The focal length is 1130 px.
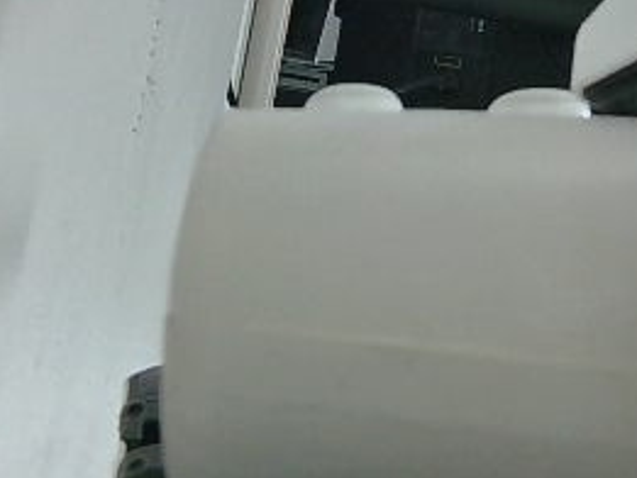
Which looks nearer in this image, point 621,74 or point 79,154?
point 621,74

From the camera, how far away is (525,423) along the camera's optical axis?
0.343 ft

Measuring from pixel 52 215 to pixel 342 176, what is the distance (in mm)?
184

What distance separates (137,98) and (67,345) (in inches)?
3.03

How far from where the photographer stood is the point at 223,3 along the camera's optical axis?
443mm

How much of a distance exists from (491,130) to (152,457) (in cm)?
6.6

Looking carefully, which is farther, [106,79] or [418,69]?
[418,69]

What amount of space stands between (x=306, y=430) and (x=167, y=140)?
0.290 m

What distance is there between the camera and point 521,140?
0.380ft

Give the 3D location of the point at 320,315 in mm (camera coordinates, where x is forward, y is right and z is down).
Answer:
(112, 0, 8)

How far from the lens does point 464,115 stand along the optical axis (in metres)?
0.124

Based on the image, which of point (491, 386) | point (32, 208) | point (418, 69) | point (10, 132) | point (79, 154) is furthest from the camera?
point (418, 69)

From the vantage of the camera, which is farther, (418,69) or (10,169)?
(418,69)

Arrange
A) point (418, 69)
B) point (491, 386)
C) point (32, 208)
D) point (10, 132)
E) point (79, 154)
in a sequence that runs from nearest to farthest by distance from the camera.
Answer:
1. point (491, 386)
2. point (10, 132)
3. point (32, 208)
4. point (79, 154)
5. point (418, 69)

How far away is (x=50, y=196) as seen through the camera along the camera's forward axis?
28.3 cm

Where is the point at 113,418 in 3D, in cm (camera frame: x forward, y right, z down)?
(39.0, -6.9, 6.0)

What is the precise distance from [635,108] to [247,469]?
5.6cm

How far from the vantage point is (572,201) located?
109 millimetres

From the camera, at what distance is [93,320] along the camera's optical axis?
343 mm

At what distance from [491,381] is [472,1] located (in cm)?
51.6

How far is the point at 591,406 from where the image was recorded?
10.3 centimetres

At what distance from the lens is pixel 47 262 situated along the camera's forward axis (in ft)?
0.952

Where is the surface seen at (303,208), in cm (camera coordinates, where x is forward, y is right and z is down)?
(11.7, -0.1, -0.3)
